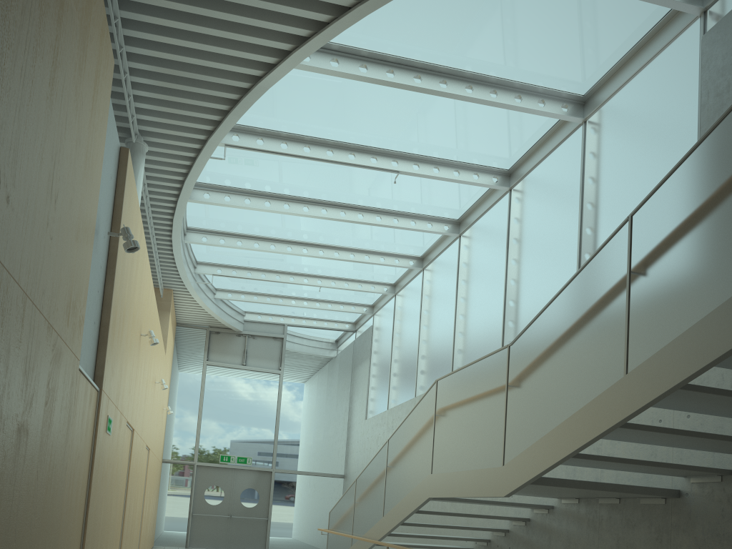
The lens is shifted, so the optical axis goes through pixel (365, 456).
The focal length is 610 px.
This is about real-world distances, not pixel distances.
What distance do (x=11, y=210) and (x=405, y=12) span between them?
16.2ft

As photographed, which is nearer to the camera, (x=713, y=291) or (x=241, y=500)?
(x=713, y=291)

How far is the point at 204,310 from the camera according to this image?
1423 cm

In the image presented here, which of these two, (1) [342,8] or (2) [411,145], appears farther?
(2) [411,145]

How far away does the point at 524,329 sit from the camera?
15.6 feet

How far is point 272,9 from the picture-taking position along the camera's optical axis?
5038mm

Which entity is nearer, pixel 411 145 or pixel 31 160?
pixel 31 160

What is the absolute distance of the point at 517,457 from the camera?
4.65 m

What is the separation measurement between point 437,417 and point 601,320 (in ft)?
8.63

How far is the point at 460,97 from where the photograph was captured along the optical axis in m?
6.61

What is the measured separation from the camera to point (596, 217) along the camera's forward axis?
6.64 meters

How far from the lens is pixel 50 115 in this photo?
2.74 m

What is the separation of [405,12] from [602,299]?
3828 millimetres

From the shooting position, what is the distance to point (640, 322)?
350 centimetres

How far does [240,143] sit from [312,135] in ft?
3.01

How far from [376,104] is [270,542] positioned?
11.1m

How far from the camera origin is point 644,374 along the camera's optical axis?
134 inches

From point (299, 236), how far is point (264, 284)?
2922 mm

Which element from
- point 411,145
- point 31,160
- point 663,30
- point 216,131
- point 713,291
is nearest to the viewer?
point 31,160

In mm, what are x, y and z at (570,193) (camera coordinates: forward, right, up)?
(7186, 2415, 3111)

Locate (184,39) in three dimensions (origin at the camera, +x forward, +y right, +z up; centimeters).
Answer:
(540, -162, 370)

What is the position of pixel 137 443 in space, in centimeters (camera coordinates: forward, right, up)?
(831, -313, 17)

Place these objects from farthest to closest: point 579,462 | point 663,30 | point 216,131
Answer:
point 216,131 > point 663,30 > point 579,462
